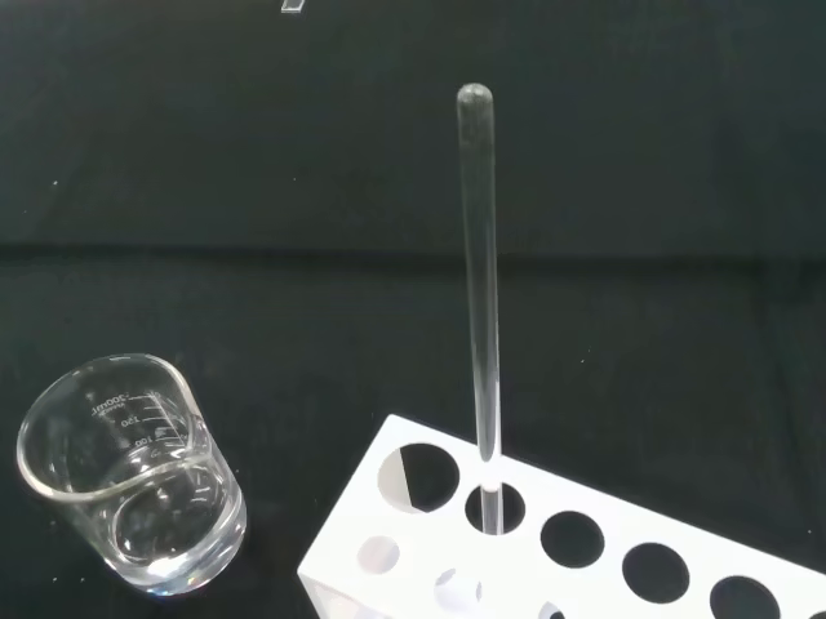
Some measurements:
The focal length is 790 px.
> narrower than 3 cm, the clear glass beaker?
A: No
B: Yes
A
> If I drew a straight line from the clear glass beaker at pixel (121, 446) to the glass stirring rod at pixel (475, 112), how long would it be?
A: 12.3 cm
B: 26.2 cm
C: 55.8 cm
B
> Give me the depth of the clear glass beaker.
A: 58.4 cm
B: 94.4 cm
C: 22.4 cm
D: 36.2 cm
D
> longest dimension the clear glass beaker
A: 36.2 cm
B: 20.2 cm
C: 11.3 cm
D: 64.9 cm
C
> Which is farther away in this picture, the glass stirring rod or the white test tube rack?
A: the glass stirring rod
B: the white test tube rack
B
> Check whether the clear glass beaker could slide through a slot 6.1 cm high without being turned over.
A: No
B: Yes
A
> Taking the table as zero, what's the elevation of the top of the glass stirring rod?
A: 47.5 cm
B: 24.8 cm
B
